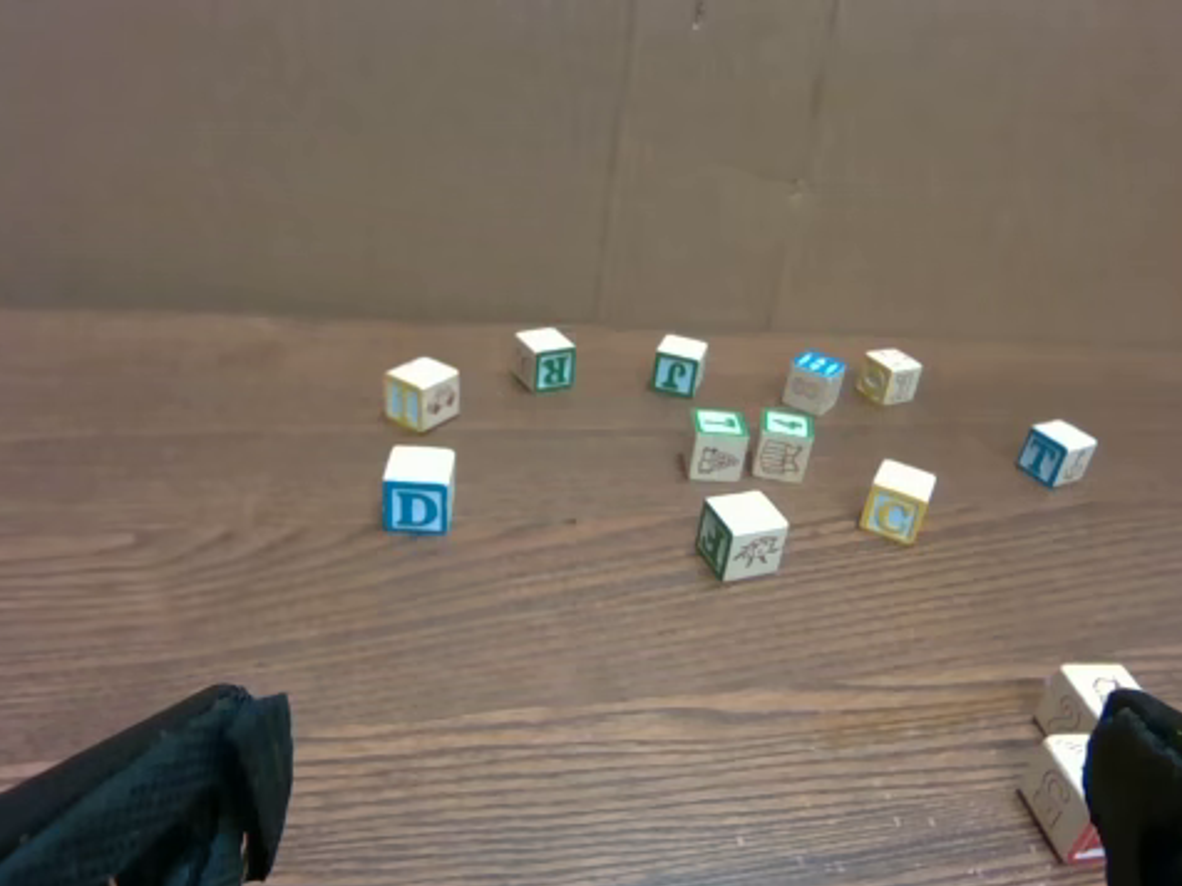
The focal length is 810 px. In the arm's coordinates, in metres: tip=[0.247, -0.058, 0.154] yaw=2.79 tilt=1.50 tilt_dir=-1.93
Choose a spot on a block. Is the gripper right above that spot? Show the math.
Block: at (741, 542)
Going straight down, the gripper lands: below the image
Gap right in the image: about 0.061 m
Gap up in the image: about 0.237 m
Image right, in the arm's axes = (cos(yaw), sin(yaw)) = (cos(2.79), sin(2.79)) = (-0.939, 0.344)
Image up, in the arm's axes = (-sin(yaw), cos(yaw)) = (-0.344, -0.939)
Move = gap right * image right + gap up * image up = 0.061 * (-0.939, 0.344) + 0.237 * (-0.344, -0.939) = (-0.139, -0.202) m
Goal = tip + move = (0.247, -0.058) + (-0.139, -0.202) = (0.108, -0.260) m
Length of the move = sqrt((-0.139)^2 + (-0.202)^2) = 0.245 m
Lined up (within 0.02 m)? 0.245 >= 0.02, so no
